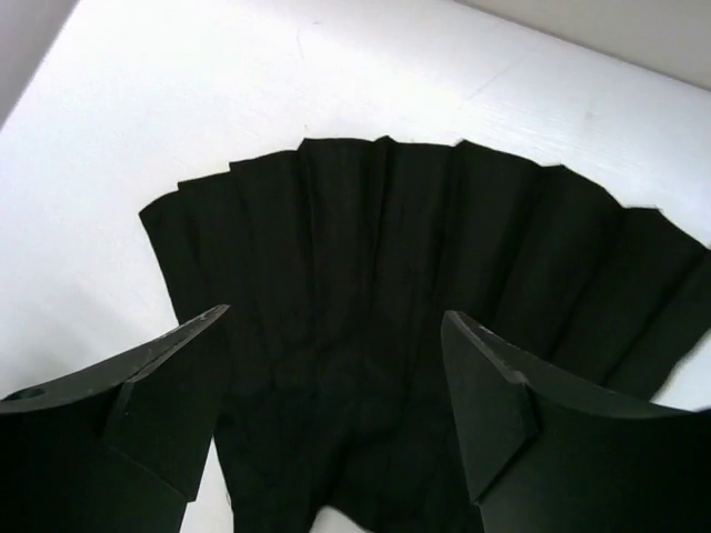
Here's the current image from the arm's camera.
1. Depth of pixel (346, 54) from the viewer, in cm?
~47.7 cm.
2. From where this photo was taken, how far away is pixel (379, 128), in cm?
~45.7 cm.
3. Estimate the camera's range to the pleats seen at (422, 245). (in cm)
~41.5 cm.
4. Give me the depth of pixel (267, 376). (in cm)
~42.8 cm.
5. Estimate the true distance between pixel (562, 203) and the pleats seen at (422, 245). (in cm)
~13.4 cm.
